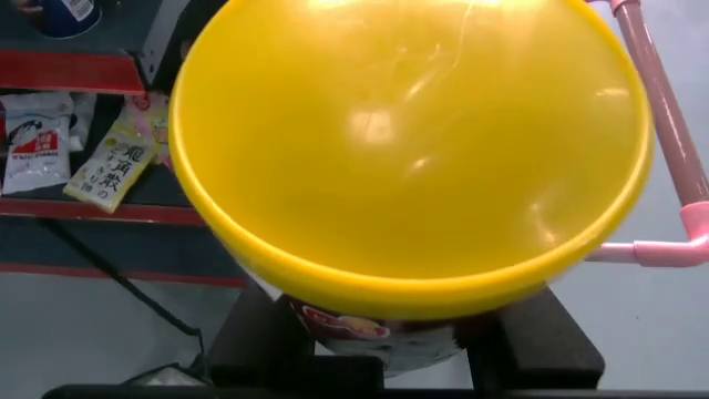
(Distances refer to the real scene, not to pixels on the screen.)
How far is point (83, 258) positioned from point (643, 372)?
1768mm

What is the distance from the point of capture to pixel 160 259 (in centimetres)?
110.2

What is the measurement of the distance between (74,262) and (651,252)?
1.359 meters

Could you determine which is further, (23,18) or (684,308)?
(684,308)

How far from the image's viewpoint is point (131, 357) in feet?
3.573

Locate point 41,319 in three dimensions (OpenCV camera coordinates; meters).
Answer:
(-0.954, 0.372, 1.127)

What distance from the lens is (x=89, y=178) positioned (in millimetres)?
749

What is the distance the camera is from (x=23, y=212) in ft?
2.540

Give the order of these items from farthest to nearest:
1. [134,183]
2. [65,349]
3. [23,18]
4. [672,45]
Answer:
[672,45] > [65,349] > [134,183] > [23,18]

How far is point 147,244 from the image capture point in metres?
1.119

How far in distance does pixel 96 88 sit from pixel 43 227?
3.344ft

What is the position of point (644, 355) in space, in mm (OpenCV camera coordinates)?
(941, 500, 1162)

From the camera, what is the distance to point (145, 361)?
108.5 centimetres

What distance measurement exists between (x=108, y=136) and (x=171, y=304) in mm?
590

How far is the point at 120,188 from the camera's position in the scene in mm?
742

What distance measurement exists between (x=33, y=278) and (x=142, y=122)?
900 mm

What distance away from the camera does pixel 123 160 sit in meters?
0.769

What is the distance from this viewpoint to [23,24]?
1.285 feet

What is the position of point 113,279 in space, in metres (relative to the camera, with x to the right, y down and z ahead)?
(-0.754, 0.256, 1.158)

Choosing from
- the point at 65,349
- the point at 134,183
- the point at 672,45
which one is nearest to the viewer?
the point at 134,183

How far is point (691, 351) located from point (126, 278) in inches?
71.21

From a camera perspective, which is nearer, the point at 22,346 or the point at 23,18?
the point at 23,18

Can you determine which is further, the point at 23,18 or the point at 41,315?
the point at 41,315
